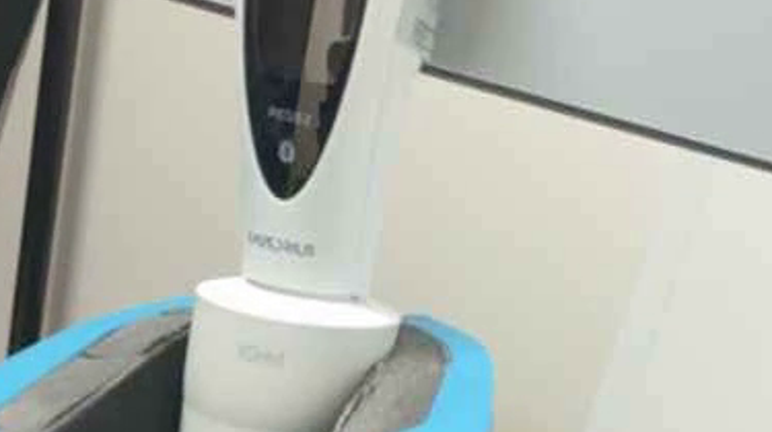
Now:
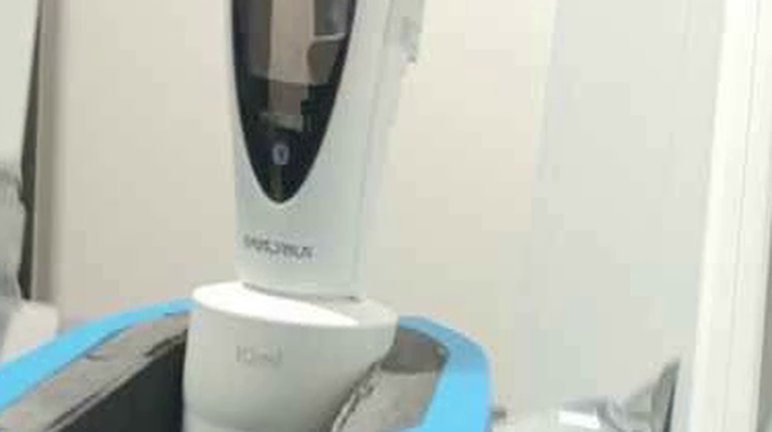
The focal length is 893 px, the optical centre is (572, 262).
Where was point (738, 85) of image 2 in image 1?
out of view
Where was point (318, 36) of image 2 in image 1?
moved
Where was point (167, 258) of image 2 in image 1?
[219, 186]
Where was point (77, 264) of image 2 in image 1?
[125, 174]
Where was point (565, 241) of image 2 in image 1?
out of view
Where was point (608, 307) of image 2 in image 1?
out of view
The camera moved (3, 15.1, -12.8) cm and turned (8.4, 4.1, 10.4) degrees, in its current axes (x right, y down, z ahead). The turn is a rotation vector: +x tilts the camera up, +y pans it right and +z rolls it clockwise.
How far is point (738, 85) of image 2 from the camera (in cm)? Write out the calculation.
Match in image 1: out of view, so can't triangulate
Depth ≈ 28.6 cm
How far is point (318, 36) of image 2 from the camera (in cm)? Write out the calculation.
Match in image 1: it moved, so can't triangulate
Depth ≈ 11.0 cm
